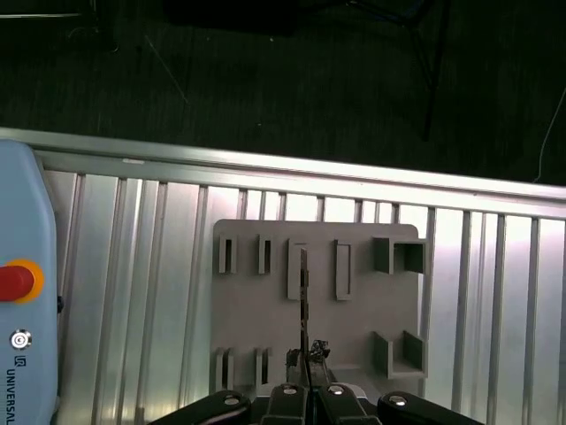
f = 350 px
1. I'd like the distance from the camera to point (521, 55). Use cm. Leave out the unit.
126.6
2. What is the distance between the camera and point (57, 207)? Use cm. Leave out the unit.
33.2
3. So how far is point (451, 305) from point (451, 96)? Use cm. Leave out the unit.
108.9
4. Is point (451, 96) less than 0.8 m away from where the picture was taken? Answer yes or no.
no
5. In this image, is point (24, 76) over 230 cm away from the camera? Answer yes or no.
no
